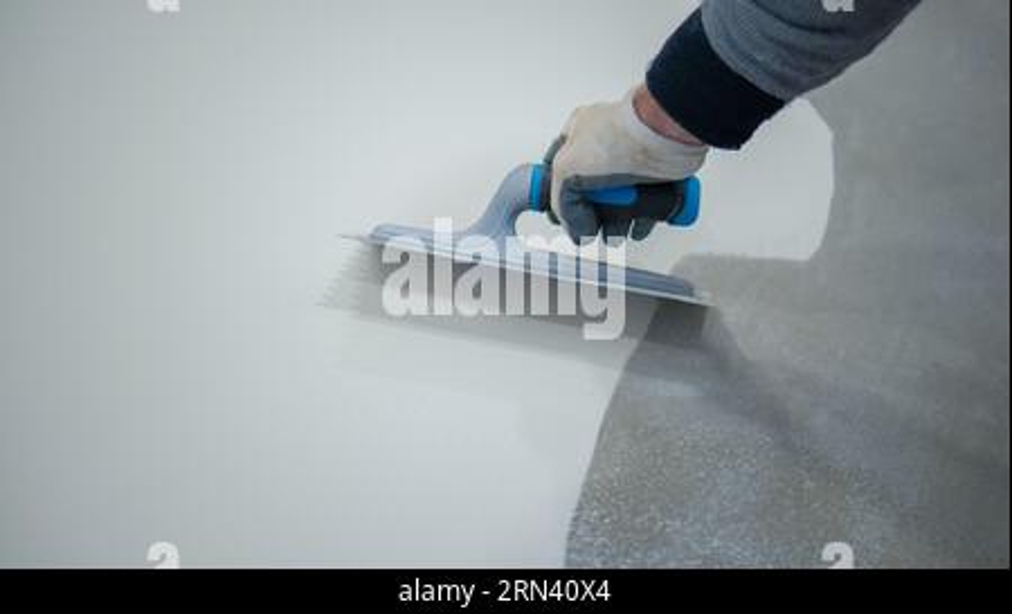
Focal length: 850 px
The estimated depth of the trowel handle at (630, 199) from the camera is 68 cm.
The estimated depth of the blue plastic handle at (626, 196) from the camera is 68 cm.
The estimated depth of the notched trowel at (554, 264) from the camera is 73 cm.
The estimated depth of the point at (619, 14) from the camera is 82 cm.
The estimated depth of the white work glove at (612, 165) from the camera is 65 cm.
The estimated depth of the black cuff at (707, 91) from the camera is 55 cm.
